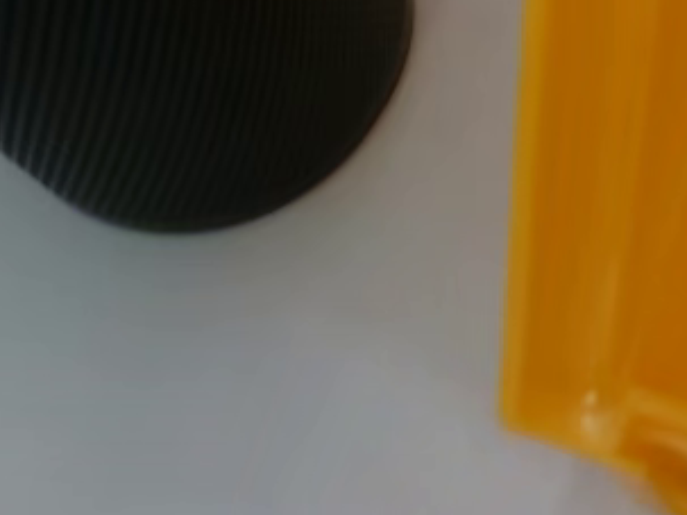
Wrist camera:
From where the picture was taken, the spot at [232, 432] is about 224 mm away.
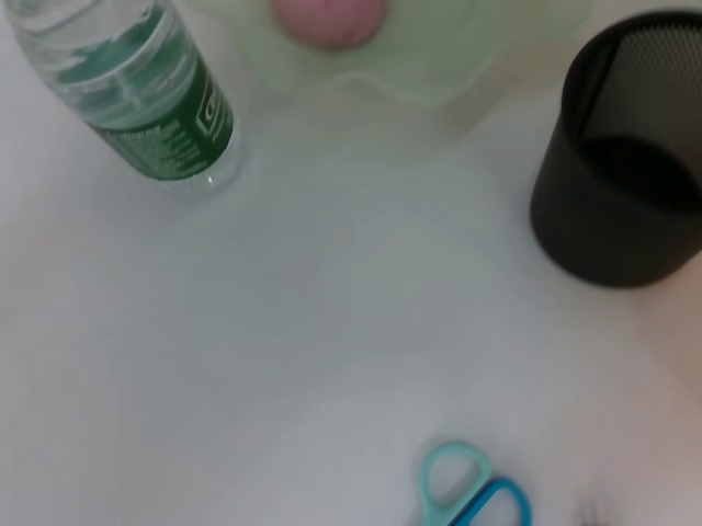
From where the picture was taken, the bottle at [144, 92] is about 268 mm away.
